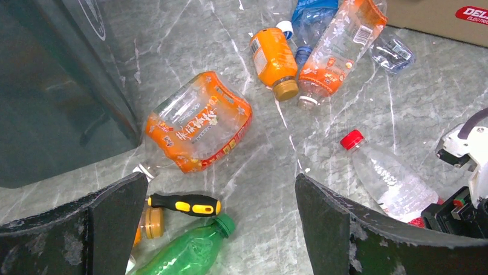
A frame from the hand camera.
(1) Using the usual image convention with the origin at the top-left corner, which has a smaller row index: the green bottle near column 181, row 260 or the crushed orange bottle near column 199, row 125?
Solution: the crushed orange bottle
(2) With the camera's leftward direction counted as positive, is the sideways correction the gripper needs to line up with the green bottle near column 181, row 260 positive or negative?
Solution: positive
